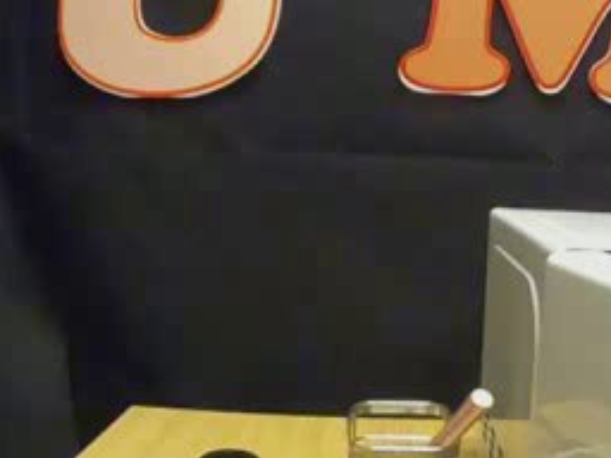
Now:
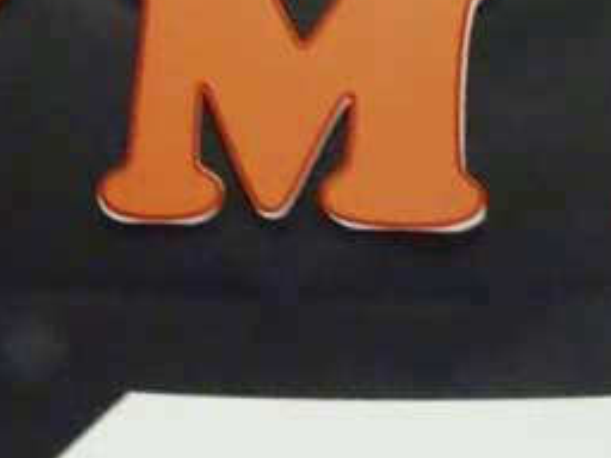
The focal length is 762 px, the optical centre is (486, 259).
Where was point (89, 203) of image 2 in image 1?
[389, 76]
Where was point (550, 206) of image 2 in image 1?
out of view
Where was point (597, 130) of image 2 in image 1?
out of view
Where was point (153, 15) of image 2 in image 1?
out of view
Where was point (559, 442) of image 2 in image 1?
out of view
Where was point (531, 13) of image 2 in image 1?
out of view
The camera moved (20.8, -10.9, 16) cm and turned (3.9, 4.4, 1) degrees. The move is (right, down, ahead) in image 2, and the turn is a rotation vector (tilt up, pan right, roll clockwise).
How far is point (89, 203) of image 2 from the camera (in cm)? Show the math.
Match in image 1: (389, 76)
Lens distortion: too large to triangulate
Depth by eye: about 66.8 cm
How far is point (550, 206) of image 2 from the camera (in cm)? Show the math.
Match in image 1: out of view, so can't triangulate
Depth by eye: about 75.9 cm
